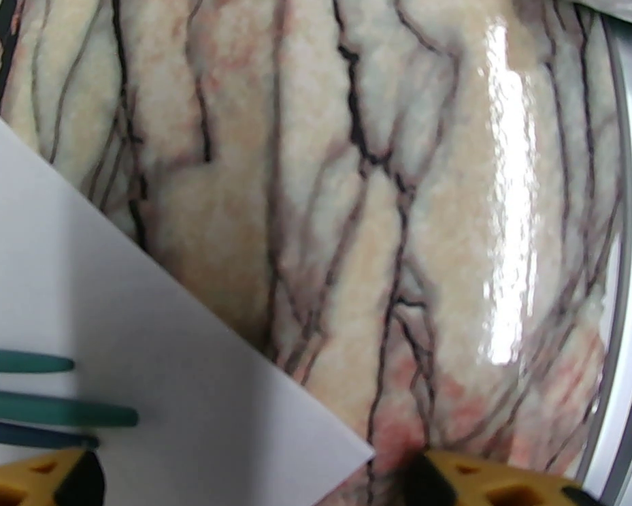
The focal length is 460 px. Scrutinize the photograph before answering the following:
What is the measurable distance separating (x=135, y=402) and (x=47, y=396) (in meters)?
0.030

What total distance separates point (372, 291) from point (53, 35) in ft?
0.351

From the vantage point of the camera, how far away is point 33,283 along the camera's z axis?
4.06 inches

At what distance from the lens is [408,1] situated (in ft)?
0.292

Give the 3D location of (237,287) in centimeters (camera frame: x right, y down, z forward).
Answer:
(-1.7, 0.7, 9.8)

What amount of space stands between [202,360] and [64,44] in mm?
90

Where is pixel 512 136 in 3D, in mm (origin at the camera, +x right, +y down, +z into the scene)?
(43, -25, 89)

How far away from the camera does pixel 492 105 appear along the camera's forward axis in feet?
0.291

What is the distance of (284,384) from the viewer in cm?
9.8

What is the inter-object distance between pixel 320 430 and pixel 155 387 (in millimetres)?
40

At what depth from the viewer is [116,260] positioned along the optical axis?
100 millimetres

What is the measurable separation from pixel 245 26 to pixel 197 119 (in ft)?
0.080

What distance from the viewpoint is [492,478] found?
0.075 metres

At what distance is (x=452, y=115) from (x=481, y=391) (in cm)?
6.0

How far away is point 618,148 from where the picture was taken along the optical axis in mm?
86

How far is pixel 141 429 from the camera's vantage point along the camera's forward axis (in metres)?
0.102

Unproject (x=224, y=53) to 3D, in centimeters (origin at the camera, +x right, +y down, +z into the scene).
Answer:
(-2.0, -4.5, 9.4)

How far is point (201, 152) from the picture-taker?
0.096 metres
